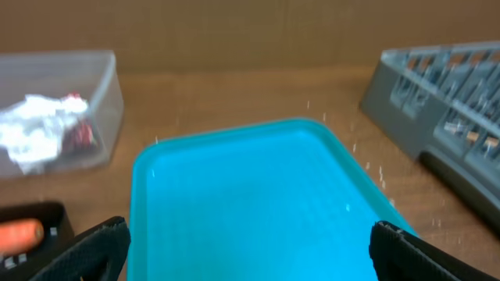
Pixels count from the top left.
- the teal tray at <259, 204> fingertip range: 229 millimeters
